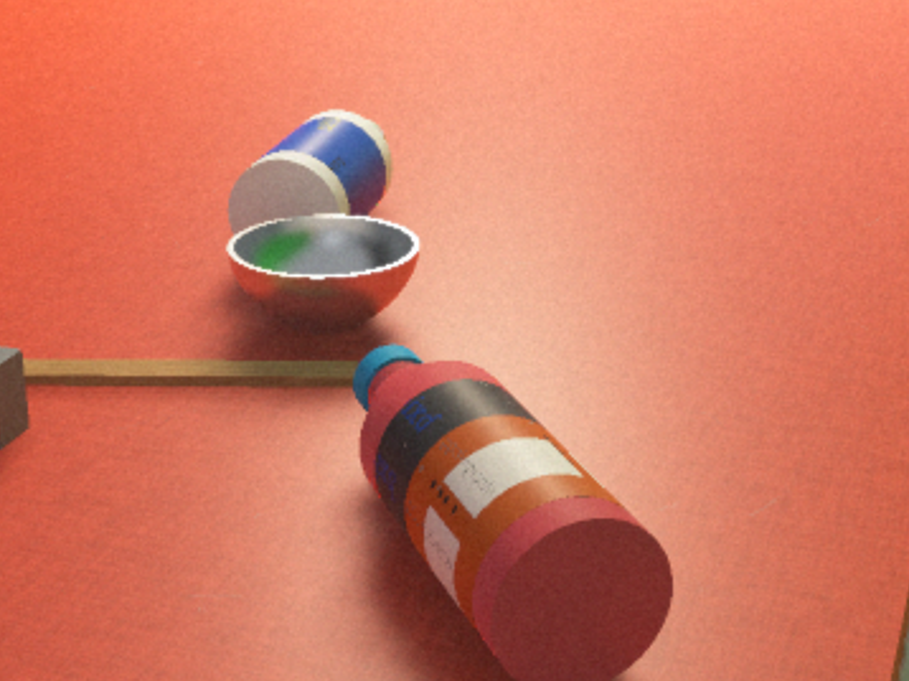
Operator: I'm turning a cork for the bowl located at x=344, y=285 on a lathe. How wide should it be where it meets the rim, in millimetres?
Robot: 86 mm.
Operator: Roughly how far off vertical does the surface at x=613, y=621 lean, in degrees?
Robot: 0 degrees.
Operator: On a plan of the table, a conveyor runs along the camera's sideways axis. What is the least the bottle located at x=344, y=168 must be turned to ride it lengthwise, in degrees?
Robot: 76 degrees.
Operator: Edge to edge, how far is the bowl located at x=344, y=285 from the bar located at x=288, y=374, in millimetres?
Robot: 28 mm.
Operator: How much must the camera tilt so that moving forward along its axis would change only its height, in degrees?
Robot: 68 degrees.
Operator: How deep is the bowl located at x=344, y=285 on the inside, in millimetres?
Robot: 32 mm.
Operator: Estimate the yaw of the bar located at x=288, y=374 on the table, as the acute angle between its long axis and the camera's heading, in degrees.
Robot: 90 degrees.
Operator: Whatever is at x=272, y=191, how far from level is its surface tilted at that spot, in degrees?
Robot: 90 degrees.
